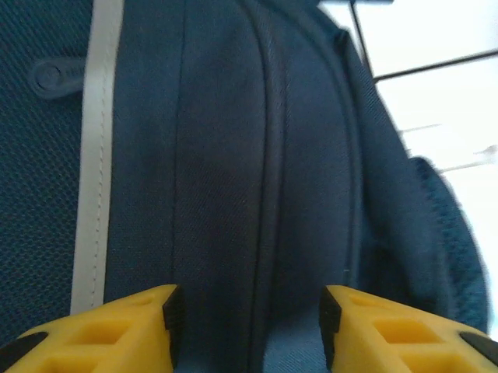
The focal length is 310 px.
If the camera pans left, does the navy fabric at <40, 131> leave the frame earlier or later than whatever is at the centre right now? Later.
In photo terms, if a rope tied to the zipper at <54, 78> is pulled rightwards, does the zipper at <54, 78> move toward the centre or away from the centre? Toward the centre.
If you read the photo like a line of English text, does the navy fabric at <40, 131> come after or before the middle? Before.
